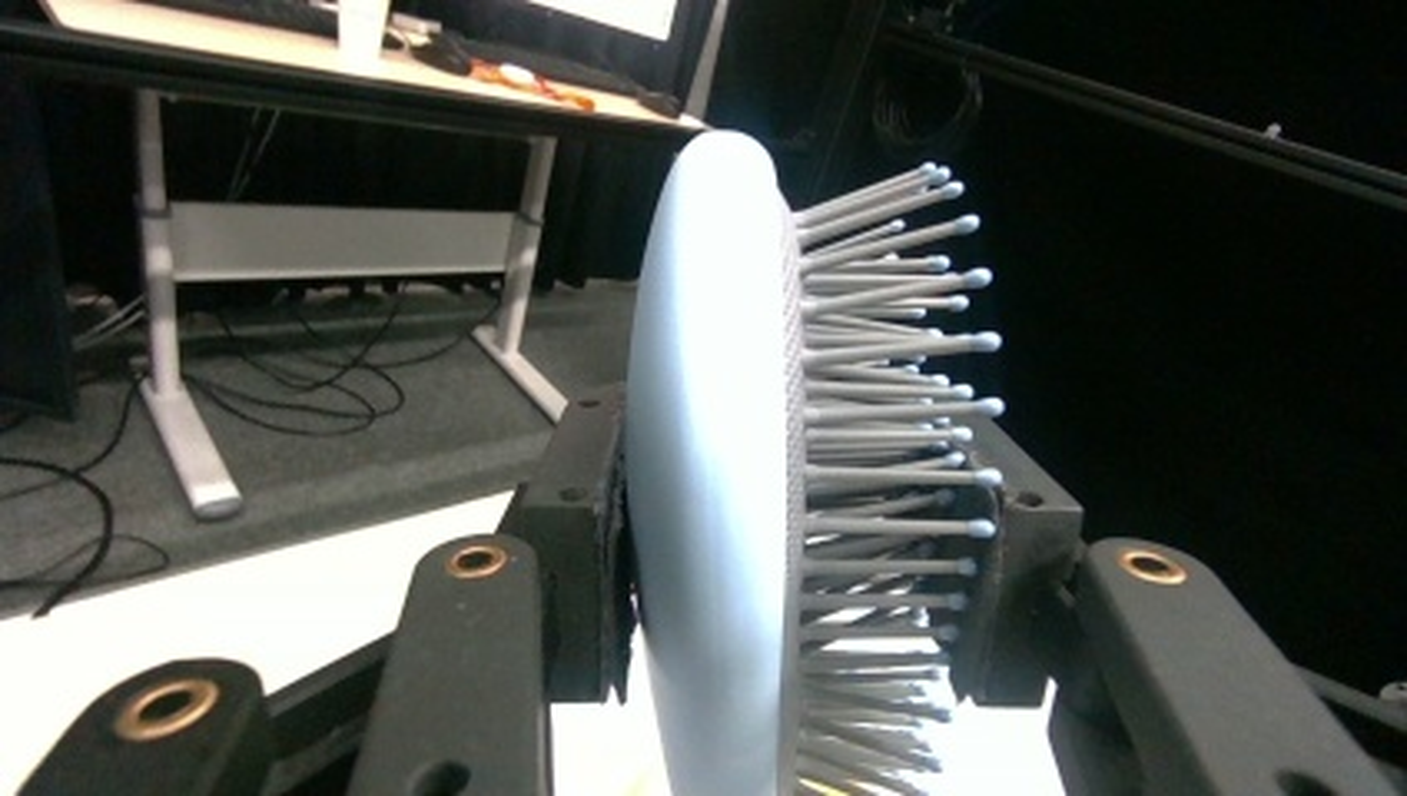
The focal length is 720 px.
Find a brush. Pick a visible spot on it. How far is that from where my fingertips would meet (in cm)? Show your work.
Where the fingertips would meet: pixel (765, 446), depth ≈ 11.4 cm
Brush: pixel (817, 661), depth ≈ 8.8 cm
Forward = object depth - fingertip depth = 8.8 - 11.4 = -2.6 cm
Right of the fingertips ≈ 0.4 cm
Down from the fingertips ≈ 2.5 cm
Total distance = sqrt(forward^2 + right^2 + down^2) = sqrt((-2.6)^2 + 0.4^2 + 2.5^2) = 3.6 cm
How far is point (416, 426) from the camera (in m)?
1.561
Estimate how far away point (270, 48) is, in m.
0.873
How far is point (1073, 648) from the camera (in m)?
0.078
